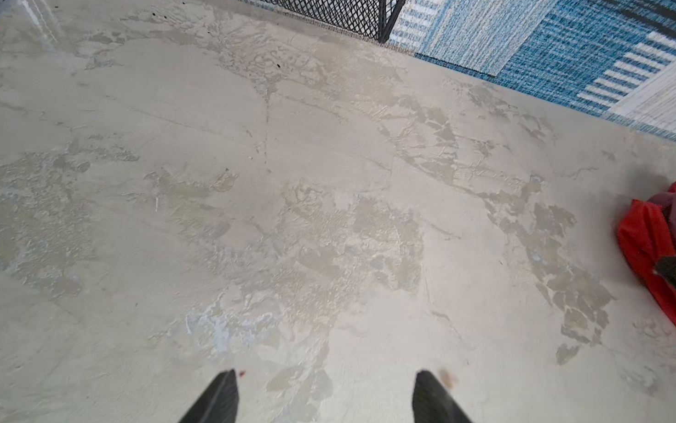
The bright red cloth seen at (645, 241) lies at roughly 0.37 m from the camera.
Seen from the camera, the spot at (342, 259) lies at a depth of 0.28 m.
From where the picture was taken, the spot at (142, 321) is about 0.21 m away.
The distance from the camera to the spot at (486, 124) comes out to 0.41 m.
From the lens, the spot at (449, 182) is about 0.35 m away.
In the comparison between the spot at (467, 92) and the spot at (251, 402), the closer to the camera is the spot at (251, 402).
